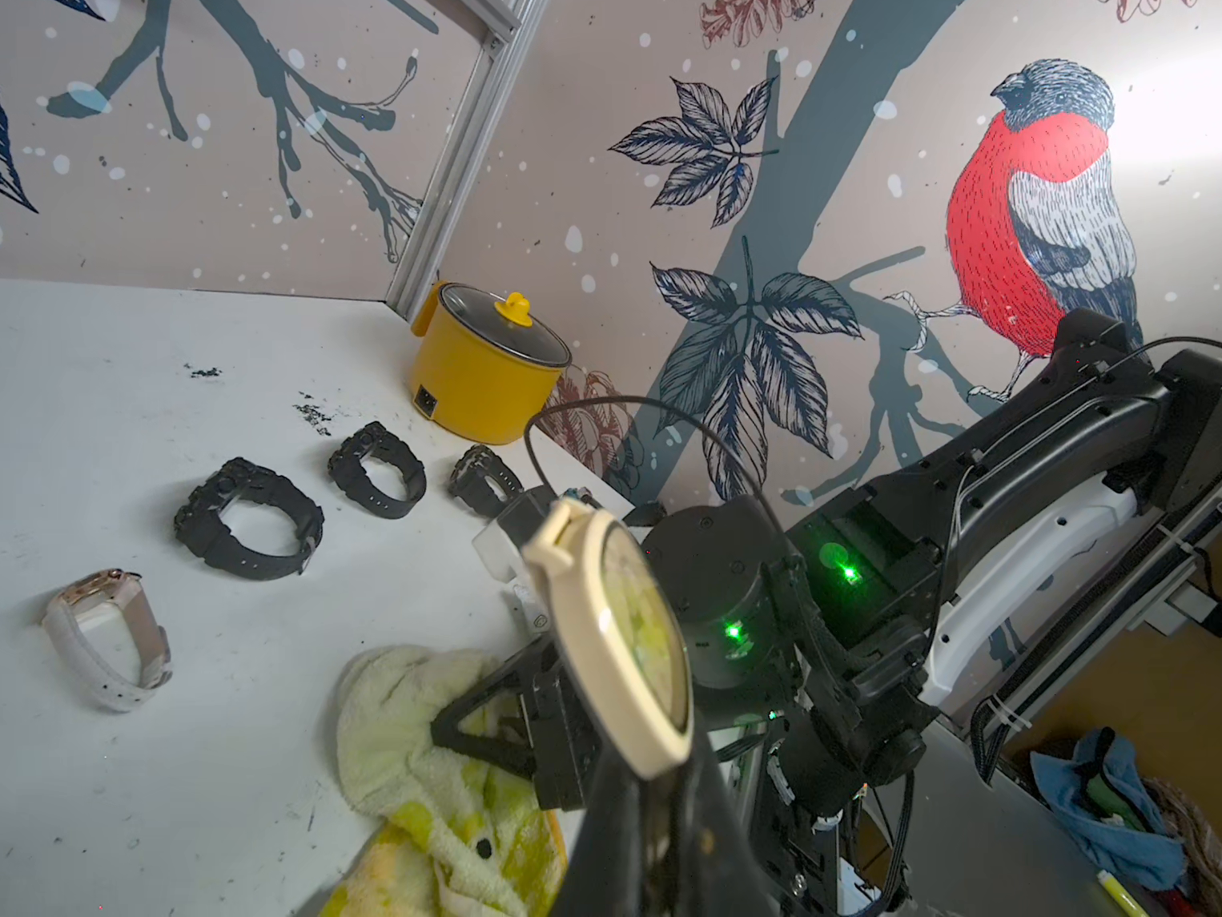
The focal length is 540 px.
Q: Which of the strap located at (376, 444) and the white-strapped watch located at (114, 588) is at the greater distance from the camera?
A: the strap
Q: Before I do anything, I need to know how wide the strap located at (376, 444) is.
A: approx. 0.082 m
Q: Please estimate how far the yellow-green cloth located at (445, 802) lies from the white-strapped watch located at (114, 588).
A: approx. 0.209 m
